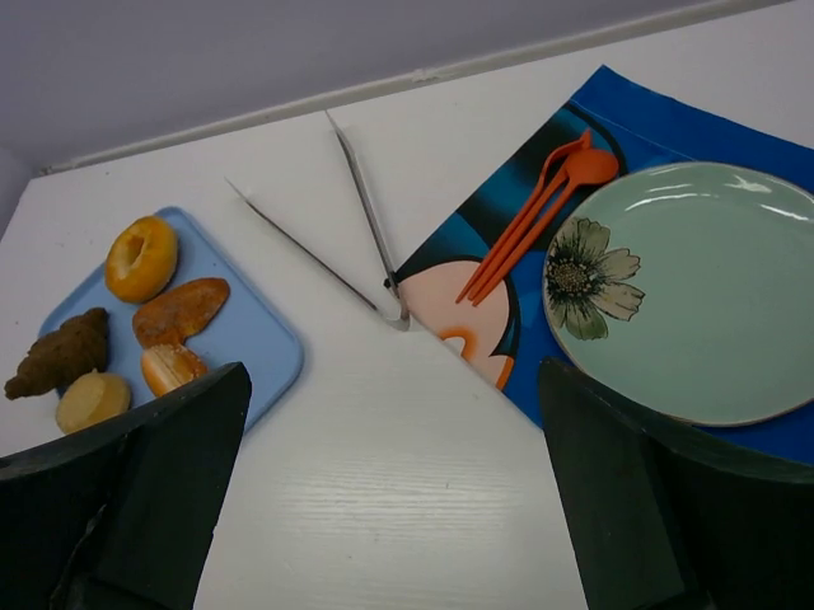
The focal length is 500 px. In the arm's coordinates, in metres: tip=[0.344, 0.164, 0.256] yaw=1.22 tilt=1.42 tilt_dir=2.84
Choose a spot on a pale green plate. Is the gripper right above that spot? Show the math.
Pale green plate: at (679, 273)
Going straight down, the gripper lands at: (521, 501)
Error right in the image ~ 0.132 m
Error up in the image ~ 0.142 m
Image right, in the arm's axes = (cos(yaw), sin(yaw)) = (cos(1.22), sin(1.22)) = (0.344, 0.939)
Image up, in the arm's axes = (-sin(yaw), cos(yaw)) = (-0.939, 0.344)
Move = error right * image right + error up * image up = 0.132 * (0.344, 0.939) + 0.142 * (-0.939, 0.344) = (-0.088, 0.173) m
Target = tip + move = (0.344, 0.164) + (-0.088, 0.173) = (0.256, 0.337) m
Length of the move = sqrt((-0.088)**2 + 0.173**2) = 0.194 m
Lined up (within 0.02 m)? 0.194 >= 0.02, so no
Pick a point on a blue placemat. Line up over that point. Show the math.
Blue placemat: at (651, 130)
Going straight down, the gripper lands at: (521, 501)
Error right in the image ~ 0.146 m
Error up in the image ~ 0.278 m
Image right, in the arm's axes = (cos(yaw), sin(yaw)) = (cos(1.22), sin(1.22)) = (0.344, 0.939)
Image up, in the arm's axes = (-sin(yaw), cos(yaw)) = (-0.939, 0.344)
Move = error right * image right + error up * image up = 0.146 * (0.344, 0.939) + 0.278 * (-0.939, 0.344) = (-0.211, 0.233) m
Target = tip + move = (0.344, 0.164) + (-0.211, 0.233) = (0.133, 0.397) m
Length of the move = sqrt((-0.211)**2 + 0.233**2) = 0.314 m
Lined up before moving (within 0.02 m)? 0.314 >= 0.02, so no
